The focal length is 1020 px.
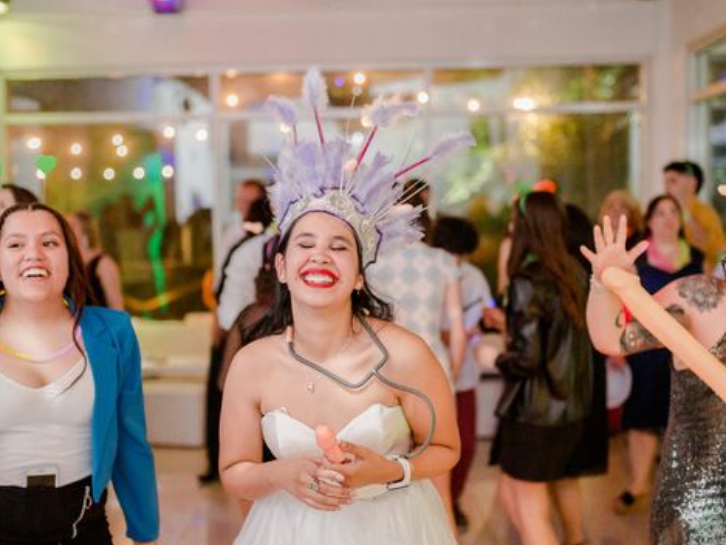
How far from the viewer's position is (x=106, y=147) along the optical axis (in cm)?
832

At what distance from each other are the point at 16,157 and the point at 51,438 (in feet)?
21.2

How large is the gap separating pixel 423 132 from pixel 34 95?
10.4 feet

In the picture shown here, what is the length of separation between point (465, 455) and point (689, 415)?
95.2 inches

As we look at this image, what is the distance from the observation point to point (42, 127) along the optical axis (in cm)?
833

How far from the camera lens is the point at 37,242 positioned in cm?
247

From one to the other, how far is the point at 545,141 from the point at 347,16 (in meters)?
1.85

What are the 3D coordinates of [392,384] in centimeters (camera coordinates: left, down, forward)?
(-6, 24, 221)

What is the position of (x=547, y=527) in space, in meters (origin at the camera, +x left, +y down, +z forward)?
(-0.70, 0.97, 3.90)

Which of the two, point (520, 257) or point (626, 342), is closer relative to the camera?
point (626, 342)

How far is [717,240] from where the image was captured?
598cm

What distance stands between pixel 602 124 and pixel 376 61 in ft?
6.14

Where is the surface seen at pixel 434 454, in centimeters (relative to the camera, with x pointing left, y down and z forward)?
(-16, 40, 223)

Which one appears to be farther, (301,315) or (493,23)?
(493,23)

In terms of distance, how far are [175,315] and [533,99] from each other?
3359 millimetres

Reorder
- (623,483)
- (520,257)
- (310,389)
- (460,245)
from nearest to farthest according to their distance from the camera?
1. (310,389)
2. (520,257)
3. (460,245)
4. (623,483)

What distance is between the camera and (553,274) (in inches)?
149

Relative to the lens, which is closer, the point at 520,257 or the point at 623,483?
the point at 520,257

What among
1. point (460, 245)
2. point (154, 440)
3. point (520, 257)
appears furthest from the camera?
point (154, 440)

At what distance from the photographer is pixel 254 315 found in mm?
3512

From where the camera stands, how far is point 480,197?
27.1ft

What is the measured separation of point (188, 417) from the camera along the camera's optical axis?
7110 mm

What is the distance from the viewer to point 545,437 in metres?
3.90
